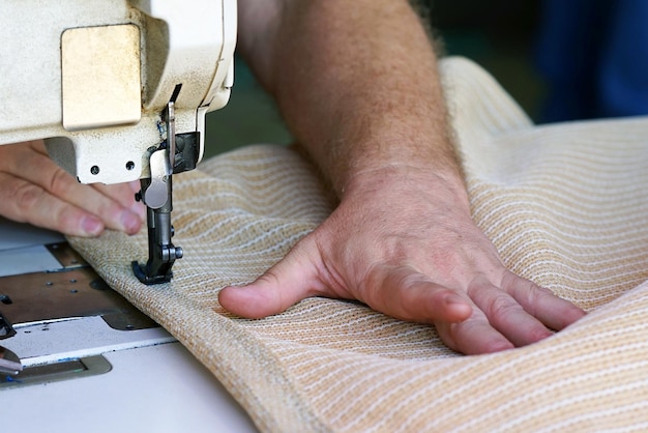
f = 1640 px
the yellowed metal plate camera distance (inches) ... 35
